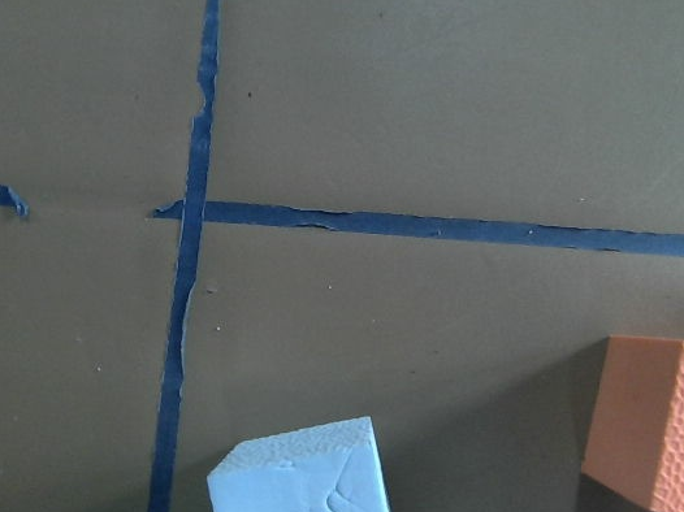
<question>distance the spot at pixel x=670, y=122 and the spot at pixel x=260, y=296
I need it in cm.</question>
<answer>20.3 centimeters</answer>
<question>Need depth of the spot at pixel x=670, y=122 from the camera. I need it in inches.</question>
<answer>10.9 inches</answer>
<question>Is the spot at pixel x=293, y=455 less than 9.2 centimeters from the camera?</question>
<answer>no</answer>
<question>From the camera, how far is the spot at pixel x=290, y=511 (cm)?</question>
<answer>20.7 centimeters</answer>
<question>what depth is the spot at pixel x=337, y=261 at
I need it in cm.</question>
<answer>27.3 centimeters</answer>
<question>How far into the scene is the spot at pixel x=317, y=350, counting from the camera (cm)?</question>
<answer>26.9 centimeters</answer>
